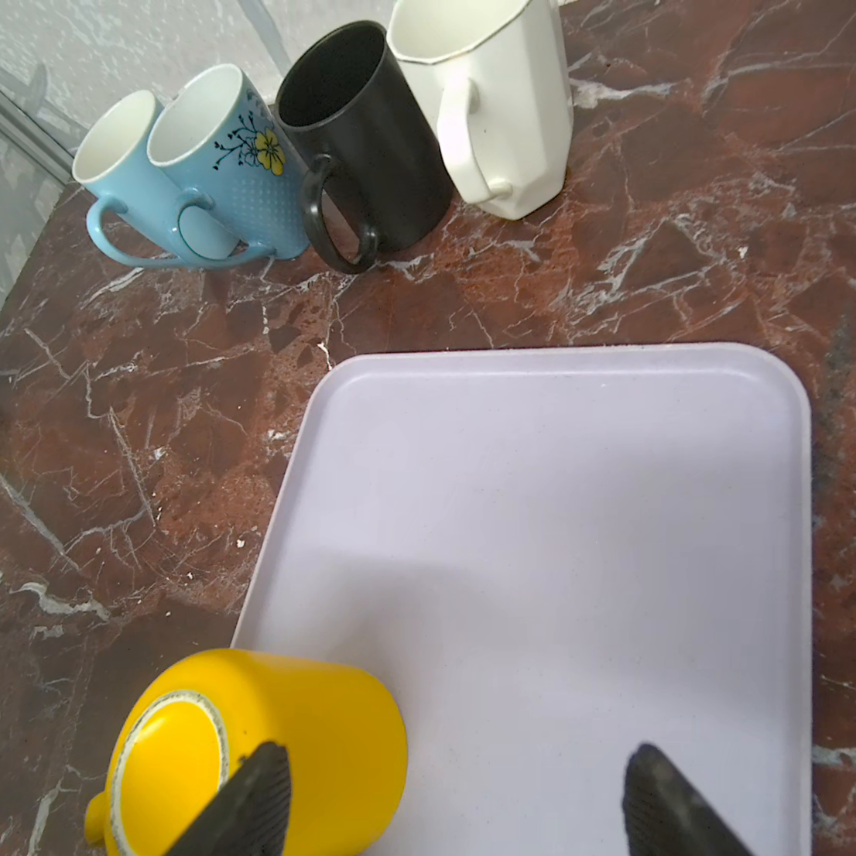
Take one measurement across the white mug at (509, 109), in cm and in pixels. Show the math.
True size ~ 8.3 cm
Edge pixels: (422, 109), (571, 109)
Apparent size = 571 - 422 = 149 px
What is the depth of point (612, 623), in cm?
22.9
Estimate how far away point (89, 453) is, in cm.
43.9
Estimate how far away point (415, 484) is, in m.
0.296
